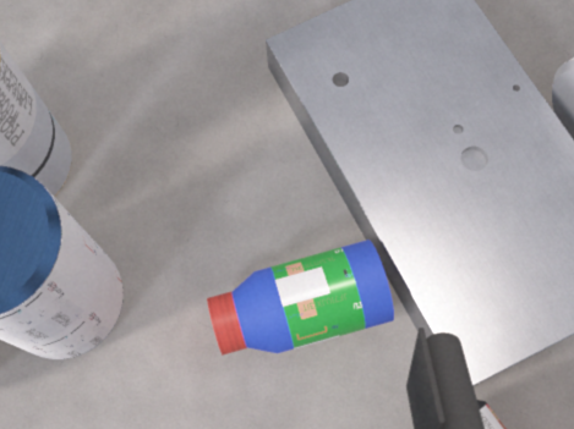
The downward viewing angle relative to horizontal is 72 degrees.
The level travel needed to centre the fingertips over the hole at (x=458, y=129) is 19 cm.
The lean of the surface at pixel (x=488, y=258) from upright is 90 degrees.
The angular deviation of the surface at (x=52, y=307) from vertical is 0 degrees.
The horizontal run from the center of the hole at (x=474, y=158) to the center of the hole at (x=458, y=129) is 2 cm.
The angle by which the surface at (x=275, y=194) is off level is 0 degrees.
